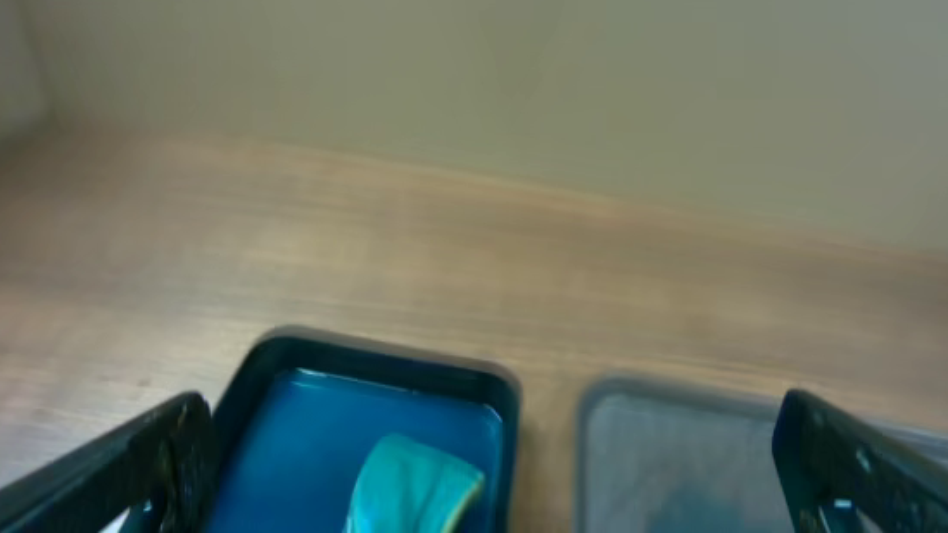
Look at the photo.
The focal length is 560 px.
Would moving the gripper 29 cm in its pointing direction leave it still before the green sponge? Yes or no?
No.
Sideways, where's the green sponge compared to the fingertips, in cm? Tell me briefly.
About 4.6 cm left, I think.
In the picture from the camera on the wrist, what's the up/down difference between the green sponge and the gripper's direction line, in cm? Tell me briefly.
20.5 cm down in the wrist view.
